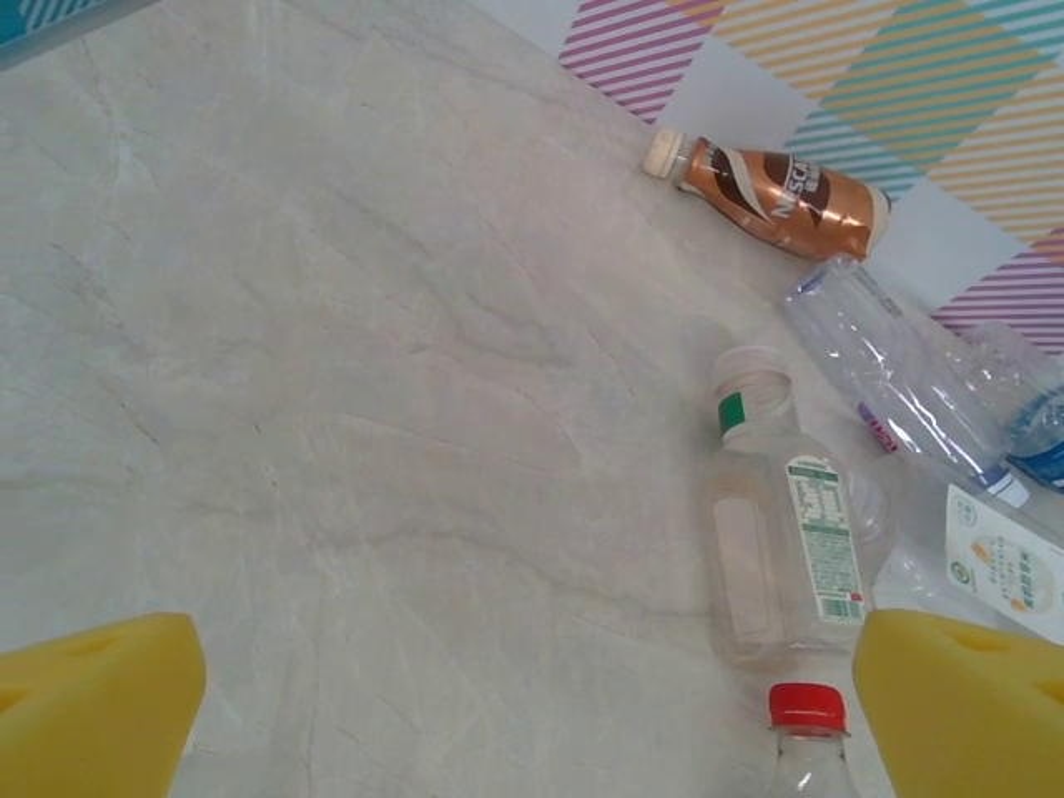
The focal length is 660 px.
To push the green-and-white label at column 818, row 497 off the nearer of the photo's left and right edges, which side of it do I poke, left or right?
Left

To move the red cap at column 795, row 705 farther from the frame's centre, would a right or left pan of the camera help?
Left

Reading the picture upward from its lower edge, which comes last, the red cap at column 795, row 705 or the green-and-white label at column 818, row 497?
The green-and-white label

